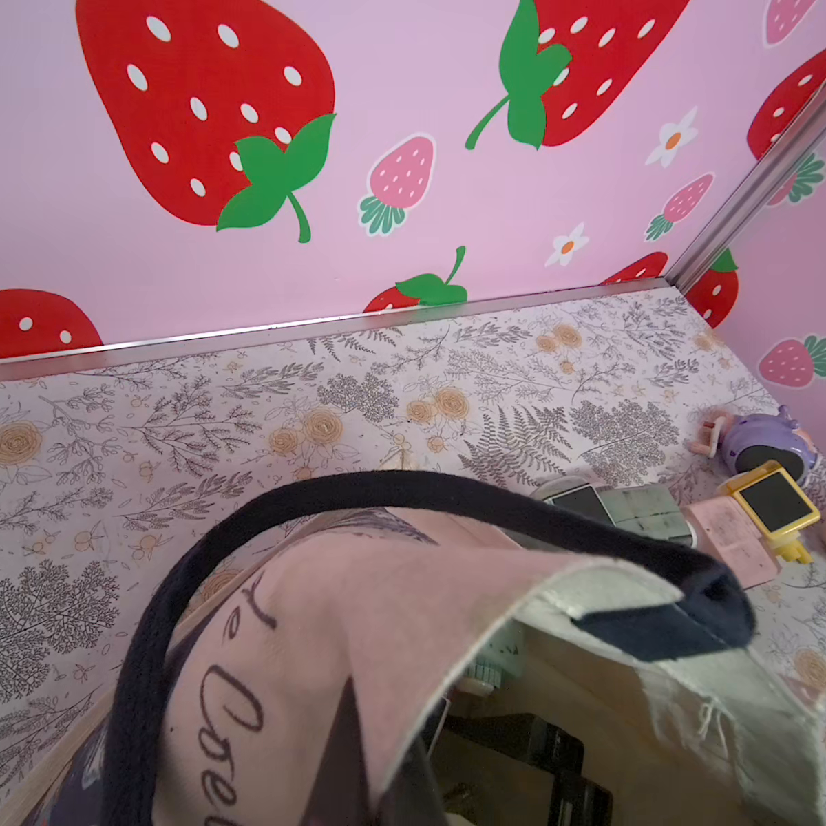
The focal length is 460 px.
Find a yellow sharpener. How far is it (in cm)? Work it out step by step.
Location: (774, 500)
Edge pixels: (759, 530), (802, 490)
Size in pixels = √((802 − 759)² + (530 − 490)²) = 59 px
Actual size ≈ 5.2 cm
Depth = focal length × actual size ÷ size in pixels = 460 × 5.2 ÷ 59 = 40.5 cm
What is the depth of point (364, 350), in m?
0.510
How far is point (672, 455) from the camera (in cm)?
51.7
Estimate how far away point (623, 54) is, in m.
0.416
